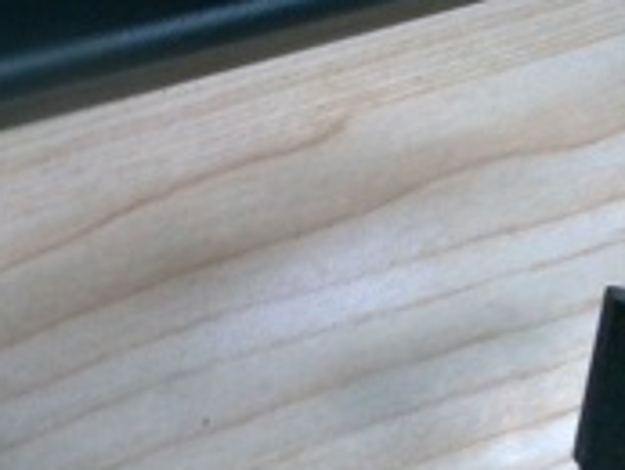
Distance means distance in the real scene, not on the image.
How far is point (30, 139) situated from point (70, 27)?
0.083 feet

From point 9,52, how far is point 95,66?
1.7 centimetres

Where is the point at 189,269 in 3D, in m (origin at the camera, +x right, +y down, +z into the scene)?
(-0.025, 0.007, 0.158)

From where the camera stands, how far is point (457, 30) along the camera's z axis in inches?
8.22

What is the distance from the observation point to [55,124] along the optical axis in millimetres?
167

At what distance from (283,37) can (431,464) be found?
0.325 ft

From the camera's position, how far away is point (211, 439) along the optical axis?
0.14m

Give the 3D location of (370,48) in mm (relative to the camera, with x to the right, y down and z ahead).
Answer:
(13, -45, 200)

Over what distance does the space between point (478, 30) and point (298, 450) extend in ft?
0.39

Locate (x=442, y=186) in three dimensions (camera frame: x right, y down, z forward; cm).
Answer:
(2.7, -1.0, 18.4)

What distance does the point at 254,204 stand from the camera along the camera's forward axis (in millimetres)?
170

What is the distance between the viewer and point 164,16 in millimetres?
161

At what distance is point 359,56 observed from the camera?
7.78 inches

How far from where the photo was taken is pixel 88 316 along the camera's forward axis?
0.482ft

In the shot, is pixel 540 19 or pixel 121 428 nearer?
pixel 121 428

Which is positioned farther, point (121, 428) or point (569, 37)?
point (569, 37)

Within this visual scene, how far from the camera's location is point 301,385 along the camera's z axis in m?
0.15

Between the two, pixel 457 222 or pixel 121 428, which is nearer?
pixel 121 428

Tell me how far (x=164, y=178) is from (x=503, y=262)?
74mm

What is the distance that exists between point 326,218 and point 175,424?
5.7 centimetres

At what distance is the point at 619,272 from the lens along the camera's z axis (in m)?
0.18
